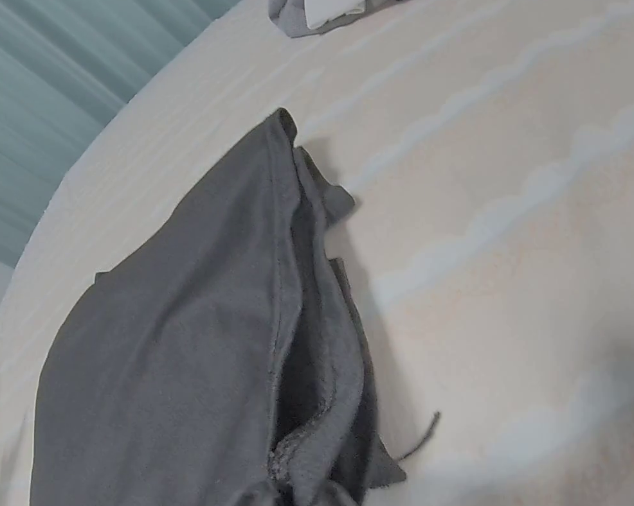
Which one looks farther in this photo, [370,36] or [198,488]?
[370,36]

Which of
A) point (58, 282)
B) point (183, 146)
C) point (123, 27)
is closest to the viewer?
point (183, 146)

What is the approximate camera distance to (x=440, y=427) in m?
0.097

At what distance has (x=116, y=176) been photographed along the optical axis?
527 millimetres

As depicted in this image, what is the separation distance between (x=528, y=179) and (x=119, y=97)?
181.1 cm

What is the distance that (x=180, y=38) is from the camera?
4.295 feet

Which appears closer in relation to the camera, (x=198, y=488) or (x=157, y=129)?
(x=198, y=488)

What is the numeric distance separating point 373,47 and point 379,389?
0.270 meters

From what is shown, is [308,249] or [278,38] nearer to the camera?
[308,249]

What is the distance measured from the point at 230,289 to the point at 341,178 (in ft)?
0.292

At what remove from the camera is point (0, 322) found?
660 millimetres

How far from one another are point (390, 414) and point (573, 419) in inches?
2.33

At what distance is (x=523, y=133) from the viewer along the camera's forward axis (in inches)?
5.60

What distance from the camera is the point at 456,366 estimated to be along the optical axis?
0.347ft

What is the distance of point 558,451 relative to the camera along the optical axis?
0.075 metres

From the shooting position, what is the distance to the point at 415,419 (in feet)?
0.335

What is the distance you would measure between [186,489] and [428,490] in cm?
9.8

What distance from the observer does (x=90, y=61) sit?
124.6cm

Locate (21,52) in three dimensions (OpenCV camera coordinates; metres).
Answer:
(-1.311, -1.005, 1.091)

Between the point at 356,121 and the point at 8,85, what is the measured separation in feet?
6.378

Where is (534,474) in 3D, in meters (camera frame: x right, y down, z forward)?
(0.066, 0.061, 0.075)

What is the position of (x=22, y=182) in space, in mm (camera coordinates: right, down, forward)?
(-1709, -496, 1535)

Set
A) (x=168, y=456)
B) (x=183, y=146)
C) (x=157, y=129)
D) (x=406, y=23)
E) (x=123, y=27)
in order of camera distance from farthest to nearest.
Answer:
(x=123, y=27) → (x=157, y=129) → (x=183, y=146) → (x=406, y=23) → (x=168, y=456)
